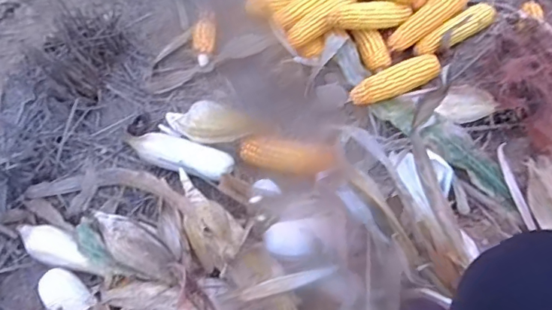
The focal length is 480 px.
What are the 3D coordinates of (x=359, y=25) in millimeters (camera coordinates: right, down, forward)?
(161, -249, 918)

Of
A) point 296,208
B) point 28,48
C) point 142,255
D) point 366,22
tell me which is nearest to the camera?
point 142,255

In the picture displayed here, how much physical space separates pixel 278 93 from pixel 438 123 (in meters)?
0.297

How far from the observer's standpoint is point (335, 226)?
728mm

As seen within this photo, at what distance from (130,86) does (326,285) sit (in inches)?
20.82

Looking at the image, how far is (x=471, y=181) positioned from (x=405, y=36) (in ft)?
1.078

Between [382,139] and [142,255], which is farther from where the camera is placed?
[382,139]

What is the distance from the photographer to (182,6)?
101.4 centimetres

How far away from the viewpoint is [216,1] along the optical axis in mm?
1041

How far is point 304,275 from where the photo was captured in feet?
2.206

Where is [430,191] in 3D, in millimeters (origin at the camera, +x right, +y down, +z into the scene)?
(216, 51, 666)

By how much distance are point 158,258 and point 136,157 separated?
10.35 inches

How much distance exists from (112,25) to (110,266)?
1.460 feet

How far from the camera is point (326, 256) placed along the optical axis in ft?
2.327

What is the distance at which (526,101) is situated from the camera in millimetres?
777

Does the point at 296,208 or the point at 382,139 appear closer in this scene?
the point at 296,208

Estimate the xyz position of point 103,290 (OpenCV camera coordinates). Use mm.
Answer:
(-252, 198, 696)

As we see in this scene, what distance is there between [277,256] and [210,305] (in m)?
0.119

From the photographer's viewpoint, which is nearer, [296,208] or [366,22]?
[296,208]

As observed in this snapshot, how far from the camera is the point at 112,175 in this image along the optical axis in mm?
824

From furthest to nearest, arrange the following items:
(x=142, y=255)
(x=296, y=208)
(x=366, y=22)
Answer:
(x=366, y=22)
(x=296, y=208)
(x=142, y=255)

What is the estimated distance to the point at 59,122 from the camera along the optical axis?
0.845 m

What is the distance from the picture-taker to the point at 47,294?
70.0 centimetres
